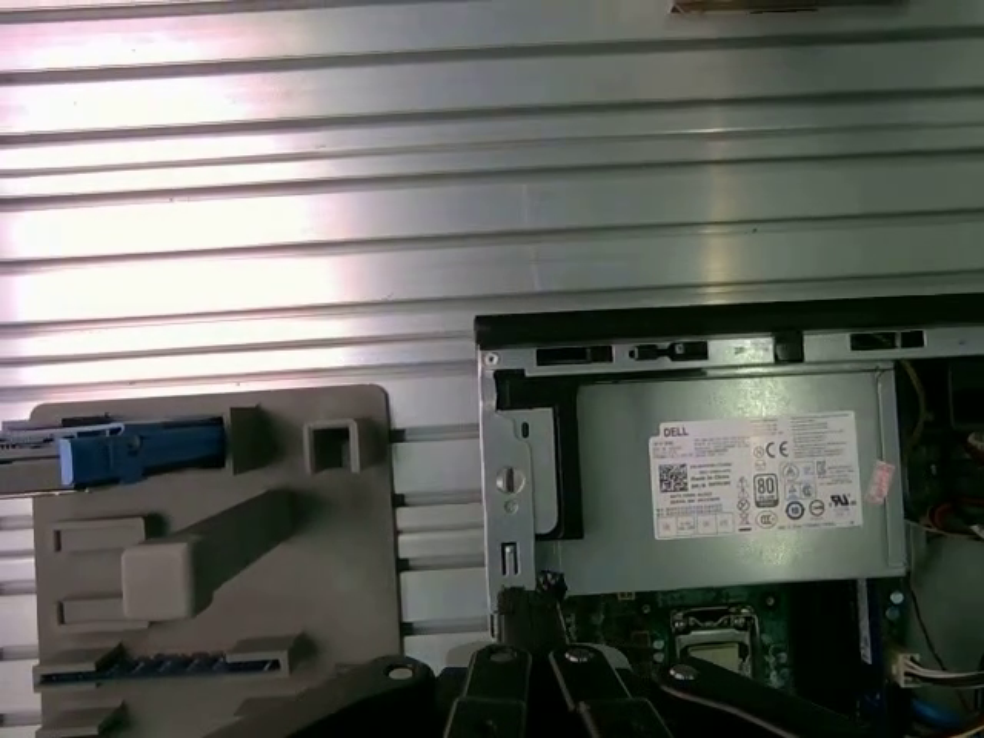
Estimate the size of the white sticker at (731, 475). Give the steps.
True span ≈ 7.6 cm
Opposite edges: (652, 481), (858, 468)
Span in the image = sqrt((858 - 652)^2 + (481 - 468)^2) = 206 px
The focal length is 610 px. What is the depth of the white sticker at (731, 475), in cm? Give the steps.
Depth = focal length * true span / span in the image = 610 * 7.6 / 206 = 22.5 cm
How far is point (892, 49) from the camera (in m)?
0.386
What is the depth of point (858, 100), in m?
0.385
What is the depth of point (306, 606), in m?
0.366
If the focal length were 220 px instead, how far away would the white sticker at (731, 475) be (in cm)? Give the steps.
Depth = focal length * true span / span in the image = 220 * 7.6 / 206 = 8.1 cm
